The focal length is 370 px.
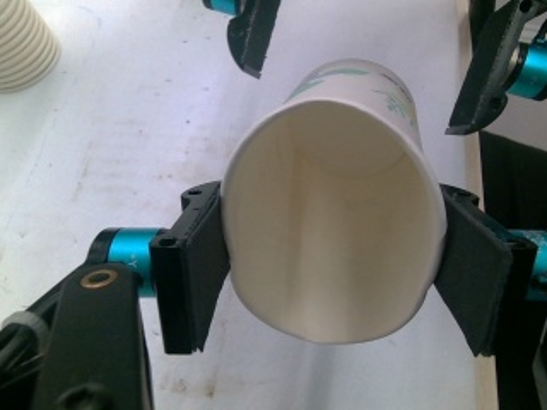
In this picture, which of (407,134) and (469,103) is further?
(469,103)

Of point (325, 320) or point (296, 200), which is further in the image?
point (296, 200)

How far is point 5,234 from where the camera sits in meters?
0.252

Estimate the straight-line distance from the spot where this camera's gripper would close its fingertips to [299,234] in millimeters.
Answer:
23

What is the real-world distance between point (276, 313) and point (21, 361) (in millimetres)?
60

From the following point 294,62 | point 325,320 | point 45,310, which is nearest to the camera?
point 45,310

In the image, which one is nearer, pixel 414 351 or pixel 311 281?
pixel 311 281

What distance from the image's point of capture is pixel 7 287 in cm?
23.7

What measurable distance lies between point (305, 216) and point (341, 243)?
0.019m

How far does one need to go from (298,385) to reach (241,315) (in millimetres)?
49

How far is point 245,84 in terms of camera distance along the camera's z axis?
286 millimetres

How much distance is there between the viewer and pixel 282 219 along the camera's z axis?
0.133 metres

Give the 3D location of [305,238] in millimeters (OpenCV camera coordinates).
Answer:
(12, 12, 135)

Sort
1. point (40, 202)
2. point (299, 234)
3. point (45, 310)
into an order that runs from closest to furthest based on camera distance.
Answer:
1. point (45, 310)
2. point (299, 234)
3. point (40, 202)

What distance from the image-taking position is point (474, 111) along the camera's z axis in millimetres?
111

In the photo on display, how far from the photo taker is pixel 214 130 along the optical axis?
0.271 metres

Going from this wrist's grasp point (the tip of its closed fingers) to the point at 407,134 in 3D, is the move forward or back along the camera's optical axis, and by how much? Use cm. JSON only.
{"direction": "back", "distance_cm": 3.3}

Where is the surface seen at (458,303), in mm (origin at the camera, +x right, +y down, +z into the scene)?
(43, 23, 84)

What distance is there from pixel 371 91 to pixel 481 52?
0.050 metres

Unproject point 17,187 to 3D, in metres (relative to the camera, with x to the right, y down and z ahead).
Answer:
(-0.178, -0.013, 0.267)

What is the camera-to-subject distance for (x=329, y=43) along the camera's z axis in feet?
0.975

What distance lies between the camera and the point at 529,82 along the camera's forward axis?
0.365ft

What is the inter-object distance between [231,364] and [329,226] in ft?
0.369

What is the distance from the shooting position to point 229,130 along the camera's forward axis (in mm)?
270

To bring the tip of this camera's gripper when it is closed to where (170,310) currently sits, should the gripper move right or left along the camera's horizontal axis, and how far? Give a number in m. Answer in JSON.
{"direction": "left", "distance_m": 0.037}

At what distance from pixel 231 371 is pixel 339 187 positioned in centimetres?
12.2

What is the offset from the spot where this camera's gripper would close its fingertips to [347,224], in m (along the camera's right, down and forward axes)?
(0.013, 0.000, 0.027)
